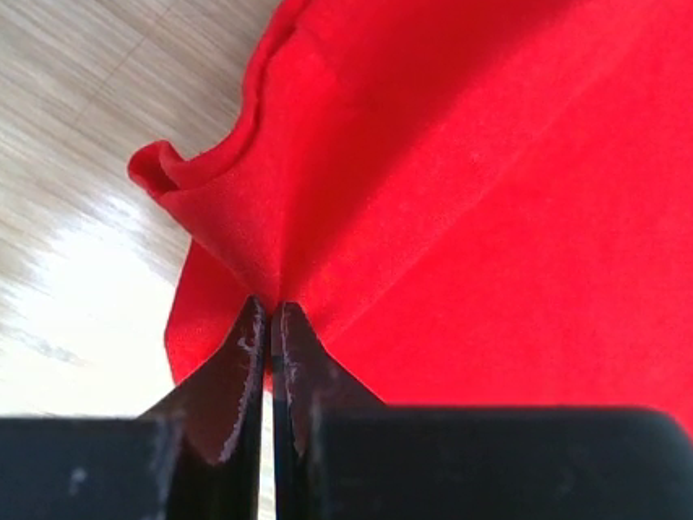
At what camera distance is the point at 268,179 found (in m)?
0.210

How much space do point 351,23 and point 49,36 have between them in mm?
101

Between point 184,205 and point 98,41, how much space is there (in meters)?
0.064

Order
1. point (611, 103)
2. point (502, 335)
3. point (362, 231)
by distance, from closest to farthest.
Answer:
point (362, 231) < point (611, 103) < point (502, 335)

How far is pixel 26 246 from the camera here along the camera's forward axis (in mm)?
215

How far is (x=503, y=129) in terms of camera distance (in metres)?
0.245

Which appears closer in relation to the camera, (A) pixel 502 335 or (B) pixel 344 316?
(B) pixel 344 316

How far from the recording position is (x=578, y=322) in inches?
12.43

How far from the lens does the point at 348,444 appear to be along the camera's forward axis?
0.114ft

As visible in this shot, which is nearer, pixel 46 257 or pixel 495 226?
pixel 46 257

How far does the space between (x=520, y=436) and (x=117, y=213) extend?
8.22 inches

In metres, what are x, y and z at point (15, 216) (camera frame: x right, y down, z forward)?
(-0.114, -0.015, 0.209)

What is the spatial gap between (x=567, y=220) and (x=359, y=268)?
0.106 metres

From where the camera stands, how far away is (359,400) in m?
0.088

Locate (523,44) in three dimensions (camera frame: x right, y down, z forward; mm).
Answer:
(63, -77, 230)

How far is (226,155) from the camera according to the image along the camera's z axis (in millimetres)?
200

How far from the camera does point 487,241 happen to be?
27.6 cm

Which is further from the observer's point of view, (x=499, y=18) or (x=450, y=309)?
(x=450, y=309)

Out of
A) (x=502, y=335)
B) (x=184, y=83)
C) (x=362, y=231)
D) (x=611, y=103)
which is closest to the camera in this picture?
(x=184, y=83)

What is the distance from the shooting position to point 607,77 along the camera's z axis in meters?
0.262

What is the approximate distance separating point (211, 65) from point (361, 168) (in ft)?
0.208

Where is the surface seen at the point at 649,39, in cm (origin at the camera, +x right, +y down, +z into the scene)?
(12.1, -8.8, 26.2)

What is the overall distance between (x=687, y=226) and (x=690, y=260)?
0.81 inches
